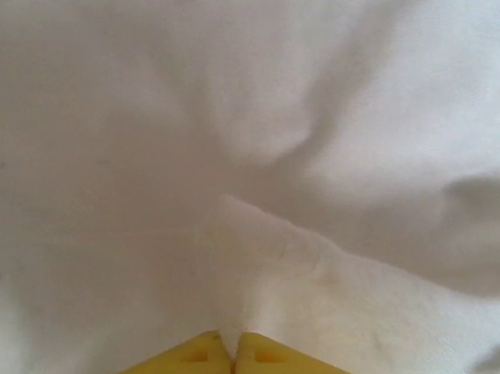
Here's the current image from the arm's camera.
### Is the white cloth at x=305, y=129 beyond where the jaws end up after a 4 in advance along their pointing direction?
No

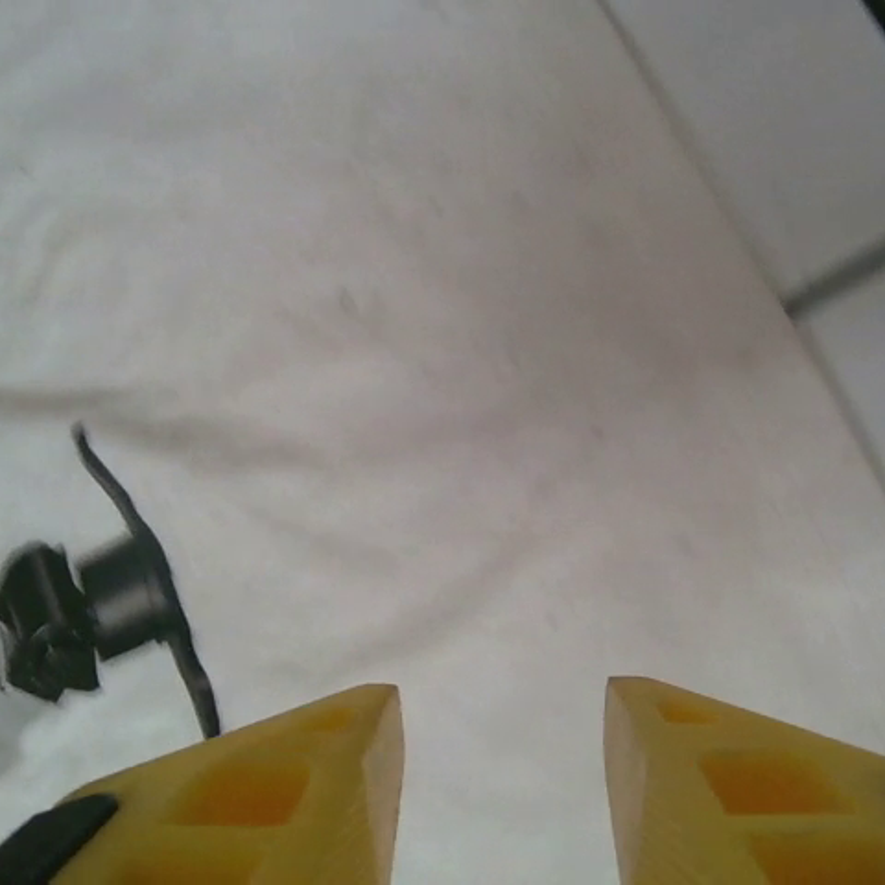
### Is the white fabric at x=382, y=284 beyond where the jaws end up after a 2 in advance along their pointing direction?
Yes

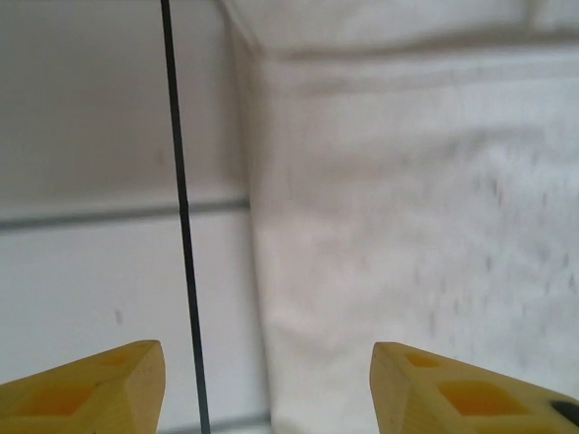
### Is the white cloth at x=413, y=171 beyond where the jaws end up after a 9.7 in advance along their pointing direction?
No

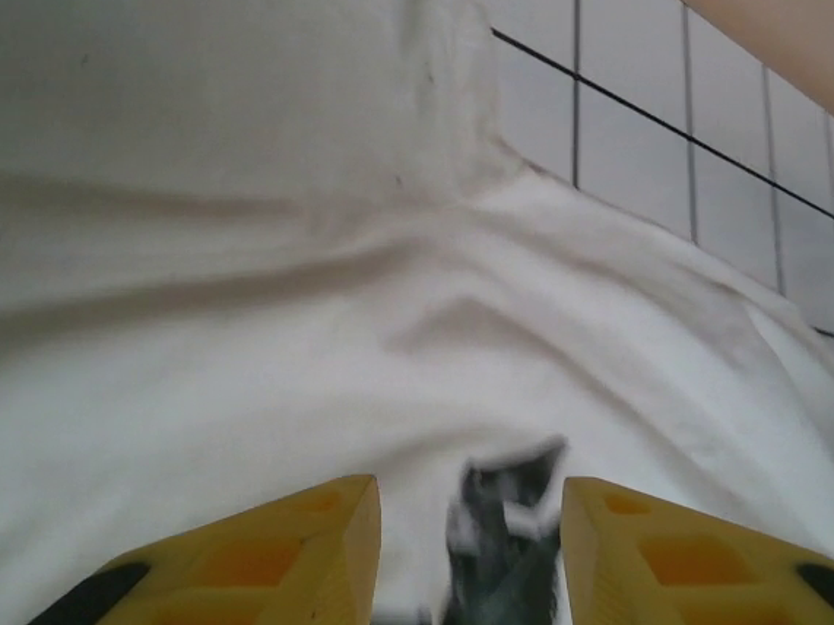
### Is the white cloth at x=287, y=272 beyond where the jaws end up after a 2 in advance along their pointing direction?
Yes

